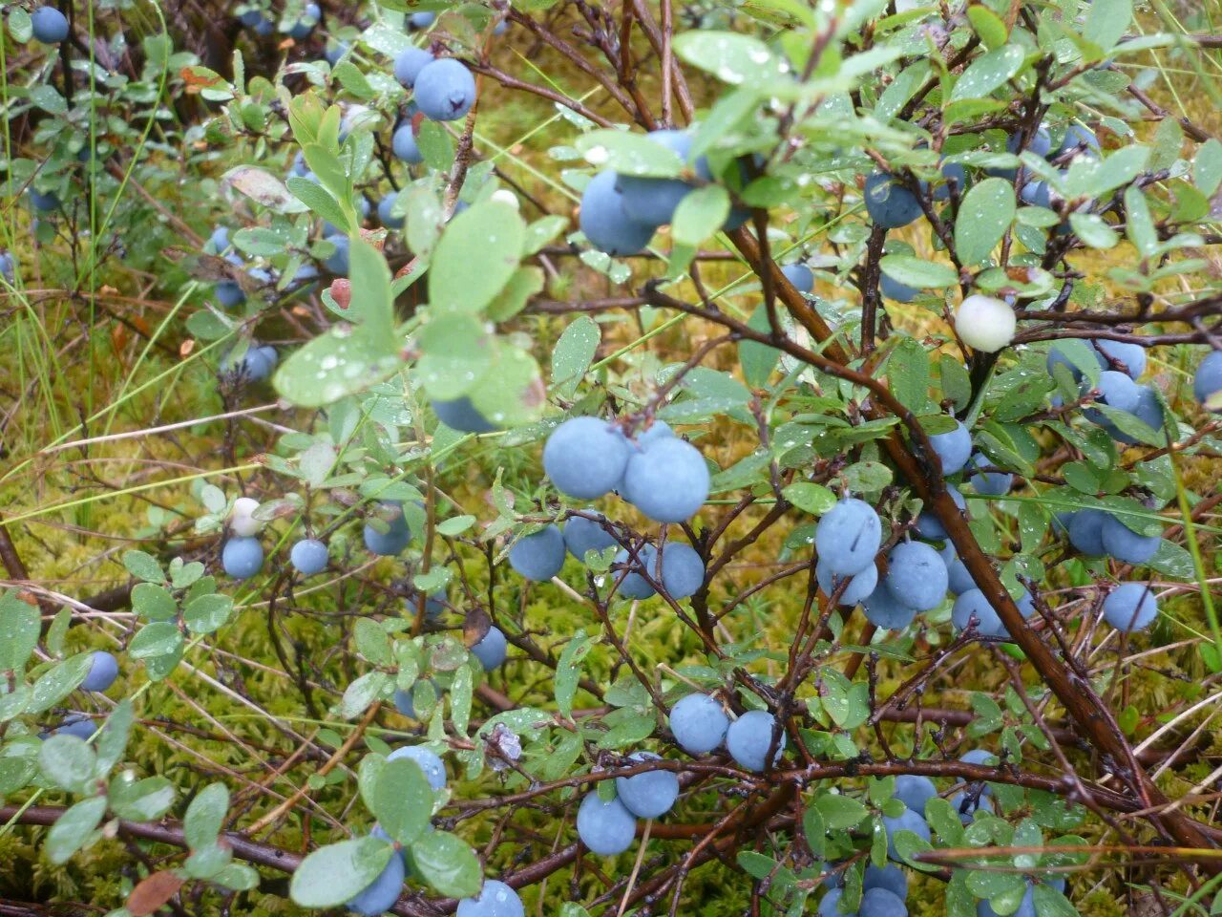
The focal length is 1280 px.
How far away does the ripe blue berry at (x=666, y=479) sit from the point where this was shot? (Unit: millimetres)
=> 134 mm.
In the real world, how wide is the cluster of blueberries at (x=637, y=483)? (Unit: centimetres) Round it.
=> 2 cm.
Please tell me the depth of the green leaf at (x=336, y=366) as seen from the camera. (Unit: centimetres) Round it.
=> 12 cm.
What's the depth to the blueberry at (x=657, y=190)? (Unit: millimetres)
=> 126 mm.
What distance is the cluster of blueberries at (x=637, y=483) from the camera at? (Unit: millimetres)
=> 136 mm.
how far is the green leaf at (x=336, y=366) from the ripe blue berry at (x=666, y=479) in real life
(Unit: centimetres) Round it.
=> 4 cm.
